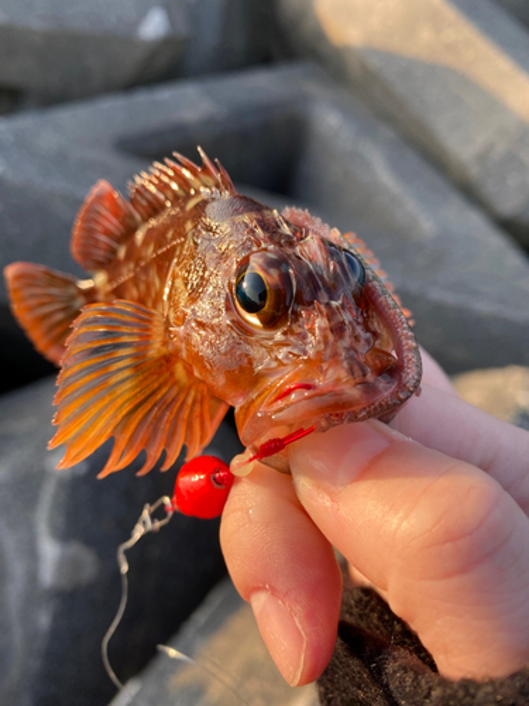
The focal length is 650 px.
The red round lure bead near (202,487) is how far from the camera? Roughly is fine. roughly 10 cm
The surface at (360,343) — depth? Roughly is fine. roughly 8 cm
How far is the surface at (406,376) from where the picture was taken? Roughly is fine. roughly 8 cm
what depth is the surface at (447,576) at
Roughly is fine. roughly 8 cm
